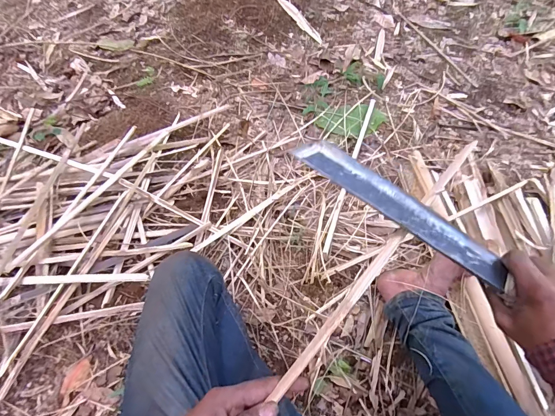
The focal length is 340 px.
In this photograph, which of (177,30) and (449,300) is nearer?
(449,300)

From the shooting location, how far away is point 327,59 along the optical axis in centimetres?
102.0

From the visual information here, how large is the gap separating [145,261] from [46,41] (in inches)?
37.59

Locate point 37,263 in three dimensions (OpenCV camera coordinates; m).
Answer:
(-0.464, 0.106, 0.641)

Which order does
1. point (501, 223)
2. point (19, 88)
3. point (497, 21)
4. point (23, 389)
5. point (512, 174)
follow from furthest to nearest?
point (497, 21), point (19, 88), point (512, 174), point (501, 223), point (23, 389)

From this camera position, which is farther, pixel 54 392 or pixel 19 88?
pixel 19 88

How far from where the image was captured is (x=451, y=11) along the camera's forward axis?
117.4 cm

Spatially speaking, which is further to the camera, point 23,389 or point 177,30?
point 177,30

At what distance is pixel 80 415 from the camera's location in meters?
0.559

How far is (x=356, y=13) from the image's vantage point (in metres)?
1.167

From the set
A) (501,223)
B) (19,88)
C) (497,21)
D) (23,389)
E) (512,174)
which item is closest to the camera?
(23,389)

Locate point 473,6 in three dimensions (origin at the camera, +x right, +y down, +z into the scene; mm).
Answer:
(703, -728, 1196)

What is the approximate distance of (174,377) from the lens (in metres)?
0.464

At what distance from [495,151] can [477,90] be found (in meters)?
0.239

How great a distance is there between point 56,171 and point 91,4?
86.7cm

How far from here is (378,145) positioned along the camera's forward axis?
840 millimetres

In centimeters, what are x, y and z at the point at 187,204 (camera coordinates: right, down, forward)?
(-20.2, -0.8, 74.7)

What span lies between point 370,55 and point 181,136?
25.53 inches

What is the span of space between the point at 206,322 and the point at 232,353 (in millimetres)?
61

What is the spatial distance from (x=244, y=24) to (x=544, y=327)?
1123 millimetres

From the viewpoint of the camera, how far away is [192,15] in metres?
1.134

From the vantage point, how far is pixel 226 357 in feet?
1.657

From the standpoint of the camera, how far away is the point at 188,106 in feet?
3.002
